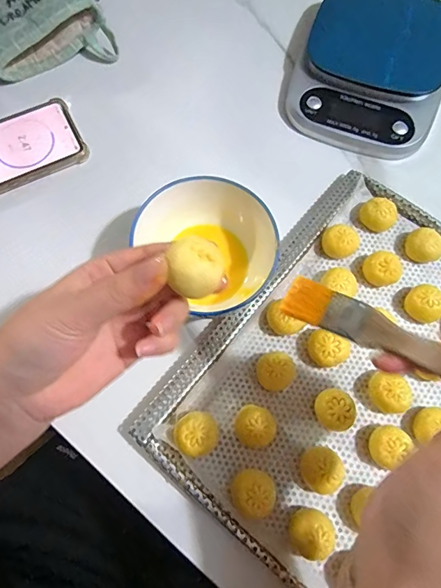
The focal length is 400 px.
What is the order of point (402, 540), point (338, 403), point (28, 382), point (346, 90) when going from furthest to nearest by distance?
point (346, 90), point (338, 403), point (28, 382), point (402, 540)

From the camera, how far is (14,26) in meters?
0.397

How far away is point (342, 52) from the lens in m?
0.406

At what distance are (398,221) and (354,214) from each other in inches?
1.59

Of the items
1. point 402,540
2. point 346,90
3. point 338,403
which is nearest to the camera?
point 402,540

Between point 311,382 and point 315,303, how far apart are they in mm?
124

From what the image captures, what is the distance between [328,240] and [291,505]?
212mm

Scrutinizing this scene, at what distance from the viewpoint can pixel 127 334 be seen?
249 mm

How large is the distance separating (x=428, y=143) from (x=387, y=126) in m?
0.050

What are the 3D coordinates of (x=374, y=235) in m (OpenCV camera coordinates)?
(0.142, -0.055, 0.370)

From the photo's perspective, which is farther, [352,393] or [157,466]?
[352,393]

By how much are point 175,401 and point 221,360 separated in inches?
1.93

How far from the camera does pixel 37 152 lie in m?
0.379

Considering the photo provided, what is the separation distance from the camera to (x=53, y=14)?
38.8 centimetres

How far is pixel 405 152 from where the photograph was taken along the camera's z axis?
0.396 m

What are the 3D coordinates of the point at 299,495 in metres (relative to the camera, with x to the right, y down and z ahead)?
(0.059, 0.149, 0.301)

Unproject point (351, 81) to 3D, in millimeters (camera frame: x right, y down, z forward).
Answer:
(134, -218, 405)

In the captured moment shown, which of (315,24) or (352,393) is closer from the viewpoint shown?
(352,393)

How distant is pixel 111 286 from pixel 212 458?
0.580ft

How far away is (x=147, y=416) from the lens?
30.3 centimetres

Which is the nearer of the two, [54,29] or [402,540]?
[402,540]

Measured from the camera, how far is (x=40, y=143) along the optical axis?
0.382 meters

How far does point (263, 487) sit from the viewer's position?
11.10 inches
